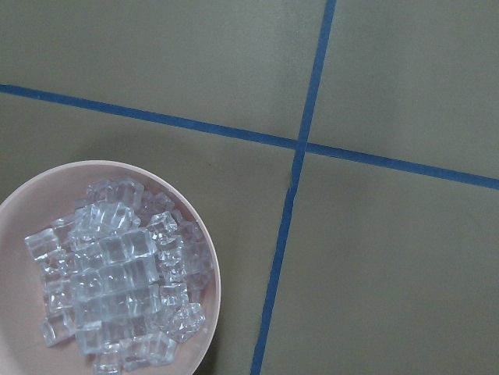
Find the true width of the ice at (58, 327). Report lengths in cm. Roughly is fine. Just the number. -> 3
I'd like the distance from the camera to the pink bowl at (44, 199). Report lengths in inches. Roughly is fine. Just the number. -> 12
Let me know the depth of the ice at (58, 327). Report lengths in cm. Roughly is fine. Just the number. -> 33
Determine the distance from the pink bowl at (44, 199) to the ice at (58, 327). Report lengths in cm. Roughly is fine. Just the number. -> 12
